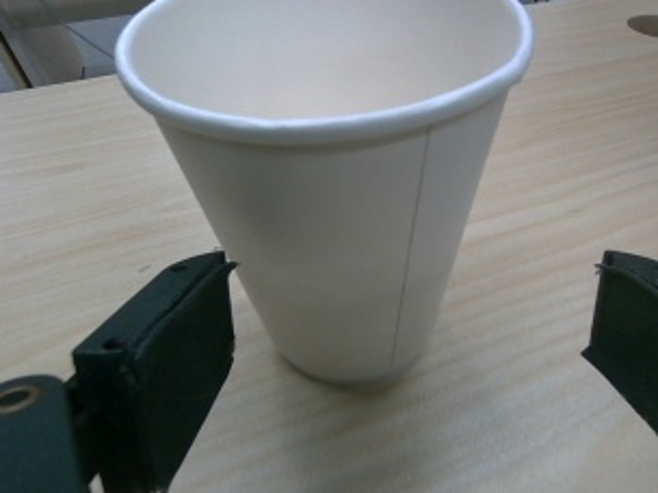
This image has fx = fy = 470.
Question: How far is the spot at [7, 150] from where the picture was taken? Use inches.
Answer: Approximately 11.2 inches.

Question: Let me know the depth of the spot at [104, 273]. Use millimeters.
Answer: Roughly 210 millimeters from the viewpoint.

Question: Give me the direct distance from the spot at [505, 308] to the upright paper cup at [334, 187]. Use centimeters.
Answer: It's about 11.8 centimeters.

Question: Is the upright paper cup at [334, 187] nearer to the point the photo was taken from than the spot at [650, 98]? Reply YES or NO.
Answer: YES

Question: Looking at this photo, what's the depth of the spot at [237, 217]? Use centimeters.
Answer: It's 9.5 centimeters away.

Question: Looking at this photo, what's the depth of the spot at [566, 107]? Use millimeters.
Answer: Depth: 275 millimeters.

